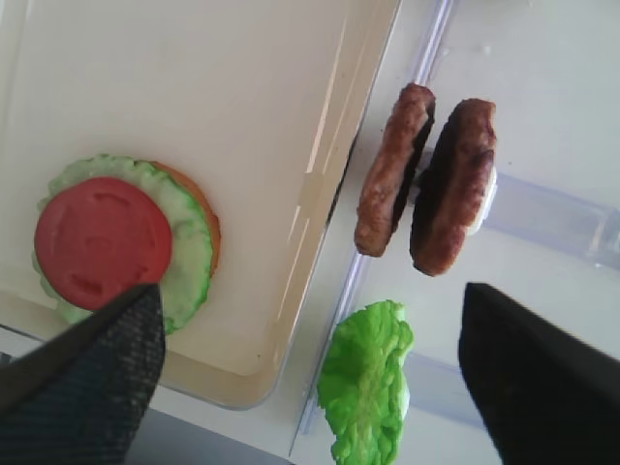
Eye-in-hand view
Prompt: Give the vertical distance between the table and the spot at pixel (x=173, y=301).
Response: 2.9 cm

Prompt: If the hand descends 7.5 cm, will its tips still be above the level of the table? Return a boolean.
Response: True

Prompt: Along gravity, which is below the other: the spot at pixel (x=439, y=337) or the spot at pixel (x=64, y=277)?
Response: The spot at pixel (x=439, y=337)

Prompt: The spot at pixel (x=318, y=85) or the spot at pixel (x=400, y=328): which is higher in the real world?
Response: The spot at pixel (x=400, y=328)

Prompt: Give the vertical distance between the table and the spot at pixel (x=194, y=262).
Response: 2.8 cm

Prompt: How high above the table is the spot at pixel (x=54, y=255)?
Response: 3.6 cm

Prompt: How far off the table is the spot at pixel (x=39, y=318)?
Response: 1.6 cm

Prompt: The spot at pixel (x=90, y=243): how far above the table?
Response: 3.5 cm

